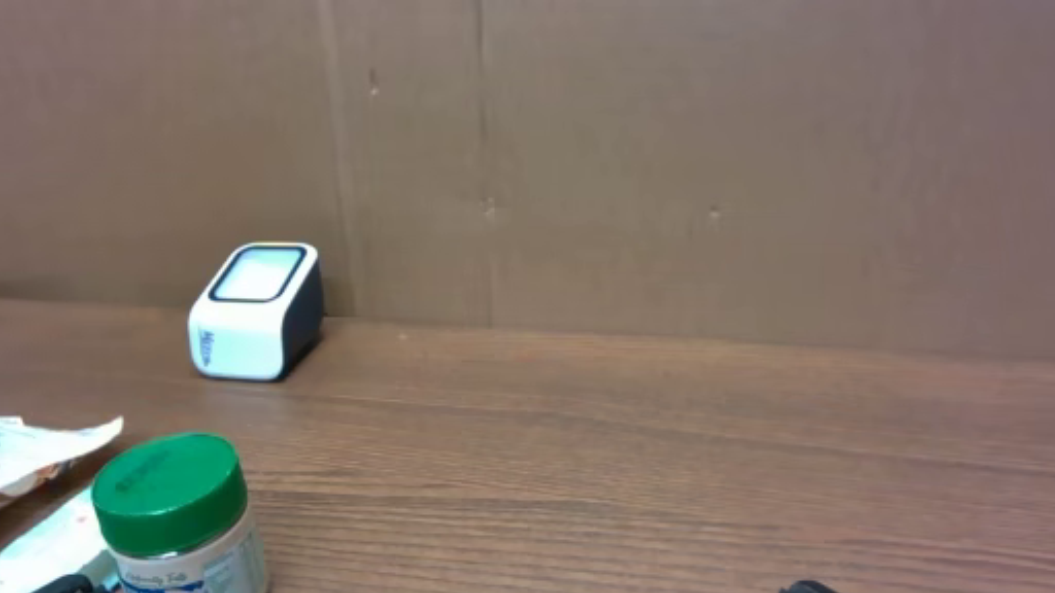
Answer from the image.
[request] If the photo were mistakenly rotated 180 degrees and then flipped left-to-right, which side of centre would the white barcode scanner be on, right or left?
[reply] left
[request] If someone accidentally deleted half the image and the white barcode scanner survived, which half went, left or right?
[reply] right
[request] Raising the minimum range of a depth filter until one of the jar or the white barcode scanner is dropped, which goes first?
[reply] the jar
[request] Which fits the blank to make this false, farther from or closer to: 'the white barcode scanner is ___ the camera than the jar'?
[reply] closer to
